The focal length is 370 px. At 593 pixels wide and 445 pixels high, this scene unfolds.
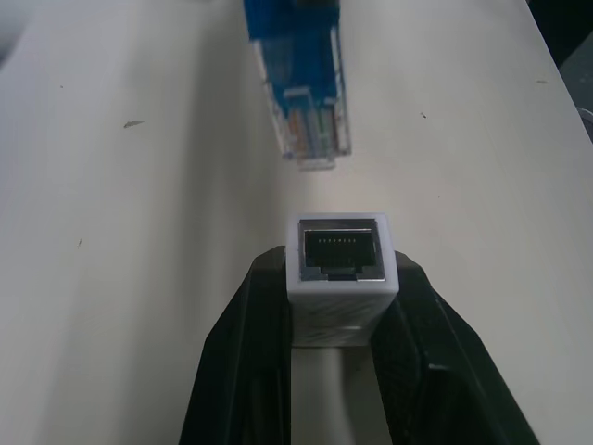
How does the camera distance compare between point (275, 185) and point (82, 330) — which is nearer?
point (82, 330)

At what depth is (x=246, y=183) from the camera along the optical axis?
0.400 ft

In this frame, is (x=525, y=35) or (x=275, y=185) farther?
(x=525, y=35)

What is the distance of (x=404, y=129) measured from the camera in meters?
0.13

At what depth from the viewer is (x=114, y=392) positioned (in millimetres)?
89

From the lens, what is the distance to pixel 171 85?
144mm

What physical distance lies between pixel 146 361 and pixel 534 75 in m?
0.18

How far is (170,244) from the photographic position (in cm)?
10.9

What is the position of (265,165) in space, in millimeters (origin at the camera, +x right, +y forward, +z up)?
(-11, 126, 20)

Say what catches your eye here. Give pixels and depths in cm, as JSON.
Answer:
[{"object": "white coupler", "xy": [340, 279], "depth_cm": 7.0}]

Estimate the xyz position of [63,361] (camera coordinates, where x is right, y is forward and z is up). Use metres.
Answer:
(-0.060, 0.092, -0.035)

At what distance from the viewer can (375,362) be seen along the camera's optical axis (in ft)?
0.27

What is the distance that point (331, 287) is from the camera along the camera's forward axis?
0.226 ft

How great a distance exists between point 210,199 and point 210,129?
0.103 ft

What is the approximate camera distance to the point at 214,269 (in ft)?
0.34

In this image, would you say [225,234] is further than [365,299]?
Yes

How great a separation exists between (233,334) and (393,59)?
0.14m

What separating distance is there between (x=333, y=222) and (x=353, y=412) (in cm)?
4.6
